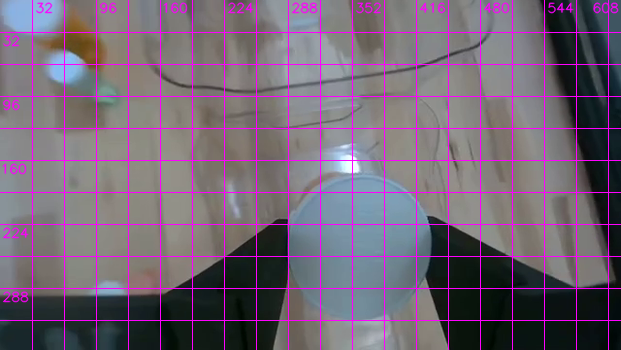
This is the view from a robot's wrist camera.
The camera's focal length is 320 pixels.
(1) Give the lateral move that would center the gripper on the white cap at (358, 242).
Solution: right: 0.3 cm
